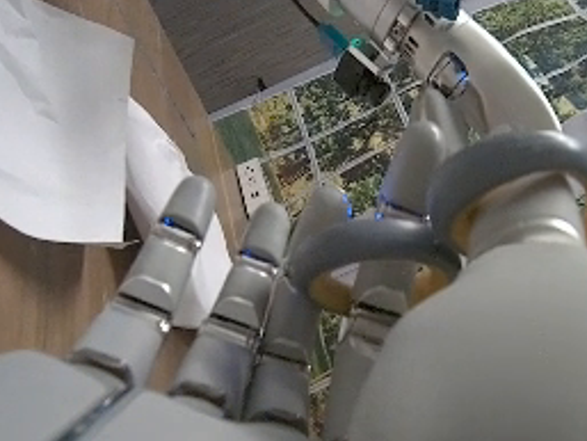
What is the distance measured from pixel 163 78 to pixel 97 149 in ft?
1.31

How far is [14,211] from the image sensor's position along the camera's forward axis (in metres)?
0.24

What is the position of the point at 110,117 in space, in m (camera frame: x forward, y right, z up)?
(0.359, -0.114, 0.058)

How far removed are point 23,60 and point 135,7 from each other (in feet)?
1.42

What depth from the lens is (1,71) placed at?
30.1cm

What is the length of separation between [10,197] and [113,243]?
0.05m

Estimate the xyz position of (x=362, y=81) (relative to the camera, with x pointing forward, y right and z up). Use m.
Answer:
(0.390, 0.053, 0.092)

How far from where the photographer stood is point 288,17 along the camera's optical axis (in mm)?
2132

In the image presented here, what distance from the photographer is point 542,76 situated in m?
0.93

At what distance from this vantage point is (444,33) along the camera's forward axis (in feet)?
1.11

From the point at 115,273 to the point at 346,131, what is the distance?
2.597 ft

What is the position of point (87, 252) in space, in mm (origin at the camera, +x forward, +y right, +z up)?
(310, -115, -19)

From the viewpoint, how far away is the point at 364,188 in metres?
0.93

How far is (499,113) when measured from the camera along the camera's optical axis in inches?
13.08

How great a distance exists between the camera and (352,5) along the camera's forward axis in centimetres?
37.3

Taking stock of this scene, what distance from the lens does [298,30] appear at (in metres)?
2.17
